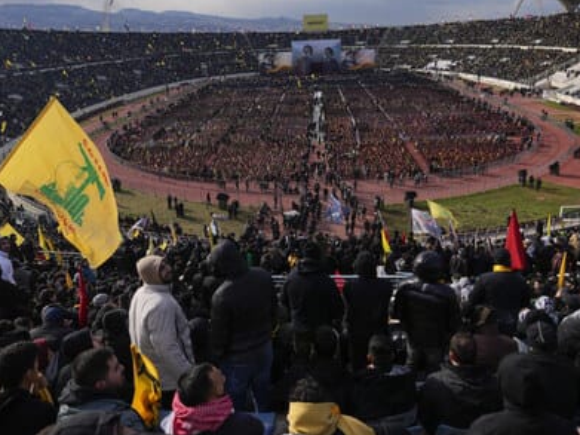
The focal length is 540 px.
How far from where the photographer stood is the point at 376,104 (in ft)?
203

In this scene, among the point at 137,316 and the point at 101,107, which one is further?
the point at 101,107

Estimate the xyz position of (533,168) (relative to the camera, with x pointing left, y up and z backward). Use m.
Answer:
(-16.03, 3.27, -35.78)

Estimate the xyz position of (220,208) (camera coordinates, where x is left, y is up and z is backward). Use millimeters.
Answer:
(3847, 524, -29745)

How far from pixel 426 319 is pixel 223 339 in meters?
2.18

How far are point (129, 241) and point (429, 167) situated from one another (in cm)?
2357

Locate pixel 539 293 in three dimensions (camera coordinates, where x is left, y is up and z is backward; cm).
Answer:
(-442, -133, -976)

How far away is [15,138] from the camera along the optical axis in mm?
44382

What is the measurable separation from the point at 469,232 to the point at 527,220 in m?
4.12

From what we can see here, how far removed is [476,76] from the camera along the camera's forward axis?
7757 centimetres

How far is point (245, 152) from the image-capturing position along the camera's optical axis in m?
41.4

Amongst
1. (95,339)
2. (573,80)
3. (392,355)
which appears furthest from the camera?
(573,80)

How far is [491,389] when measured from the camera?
4.27 metres

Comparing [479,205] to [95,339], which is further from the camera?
[479,205]

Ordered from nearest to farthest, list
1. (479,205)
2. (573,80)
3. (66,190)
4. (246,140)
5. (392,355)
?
(392,355) < (66,190) < (479,205) < (246,140) < (573,80)

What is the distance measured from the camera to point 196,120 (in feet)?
186

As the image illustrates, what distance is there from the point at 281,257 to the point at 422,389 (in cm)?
676

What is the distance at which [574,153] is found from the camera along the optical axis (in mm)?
38239

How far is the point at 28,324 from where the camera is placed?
21.2 feet

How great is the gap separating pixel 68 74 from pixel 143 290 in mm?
79806

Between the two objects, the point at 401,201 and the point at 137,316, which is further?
the point at 401,201

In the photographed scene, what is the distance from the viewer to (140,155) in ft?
138

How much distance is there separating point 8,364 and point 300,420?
202 centimetres
